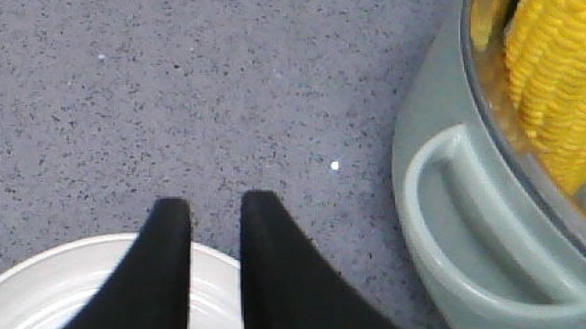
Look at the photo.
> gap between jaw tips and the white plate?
Something like 8.6 inches.
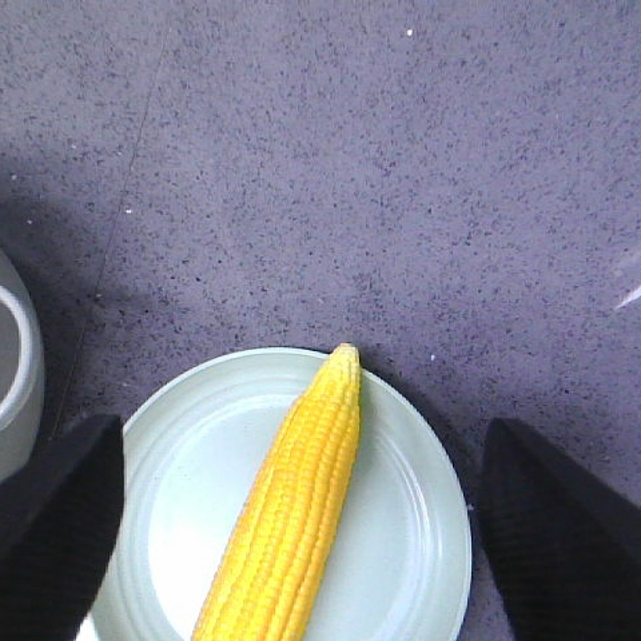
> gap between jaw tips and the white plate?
Something like 10.2 inches.
